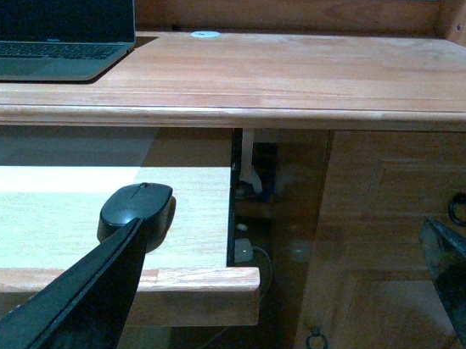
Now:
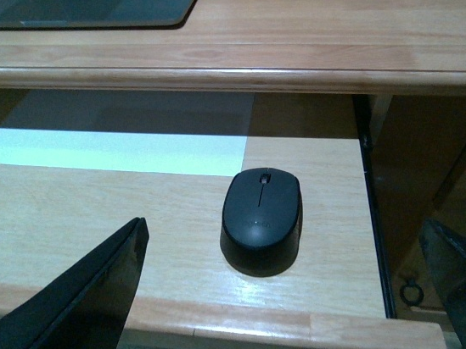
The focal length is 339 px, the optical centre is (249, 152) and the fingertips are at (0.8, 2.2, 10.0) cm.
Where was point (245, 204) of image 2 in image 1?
[121, 198]
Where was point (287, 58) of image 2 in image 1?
[168, 100]
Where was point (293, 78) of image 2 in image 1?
[170, 113]
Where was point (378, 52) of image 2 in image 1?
[237, 98]
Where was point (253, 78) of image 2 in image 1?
[140, 113]
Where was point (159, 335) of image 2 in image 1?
[23, 296]
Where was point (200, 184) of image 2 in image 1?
[92, 198]
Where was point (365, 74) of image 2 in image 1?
[223, 110]
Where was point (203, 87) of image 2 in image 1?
[101, 122]
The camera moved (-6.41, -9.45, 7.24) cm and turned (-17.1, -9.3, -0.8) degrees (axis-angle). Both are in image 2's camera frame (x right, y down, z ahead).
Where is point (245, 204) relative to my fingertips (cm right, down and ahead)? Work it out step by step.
In image 1: (121, 198)
Lens distortion: small
Without the rotation = (121, 198) rotated by (17.1, 9.3, 0.8) degrees = (181, 95)
Parallax in y = 95 - 204 = -109 px
Pixels from centre = 95 - 152 = -57 px
Depth = (focal length * move down - pixels from centre * move ahead) / parallax = (339 * (-9.45) - (-57) * 7.24) / (-109) = (-3203.55 - (-412.68)) / (-109) = -2790.87 / (-109) = 25.6 cm
Right of the camera = (x - centre x) * depth / focal length = (245 - 249) * 25.6 / 339 = -0.3 cm
Down from the camera = (y - centre y) * depth / focal length = (204 - 152) * 25.6 / 339 = 3.9 cm
Offset = (right, down, depth) - fingertips = (-0.3, 3.9, 25.6) - (0.8, 2.2, 10.0) = (-1.1, 1.7, 15.6) cm
Between the fingers? no
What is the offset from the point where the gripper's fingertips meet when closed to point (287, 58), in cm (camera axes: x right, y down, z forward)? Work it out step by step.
In image 1: (168, 100)
Lens distortion: small
Without the rotation = (168, 100) rotated by (17.1, 9.3, 0.8) degrees = (221, -10)
Parallax in y = -10 - 58 = -68 px
Pixels from centre = -10 - 152 = -162 px
Depth = (focal length * move down - pixels from centre * move ahead) / parallax = (339 * (-9.45) - (-162) * 7.24) / (-68) = (-3203.55 - (-1172.88)) / (-68) = -2030.67 / (-68) = 29.9 cm
Right of the camera = (x - centre x) * depth / focal length = (287 - 249) * 29.9 / 339 = 3.4 cm
Down from the camera = (y - centre y) * depth / focal length = (58 - 152) * 29.9 / 339 = -8.3 cm
Offset = (right, down, depth) - fingertips = (3.4, -8.3, 29.9) - (0.8, 2.2, 10.0) = (2.6, -10.5, 19.9) cm
Between the fingers? no
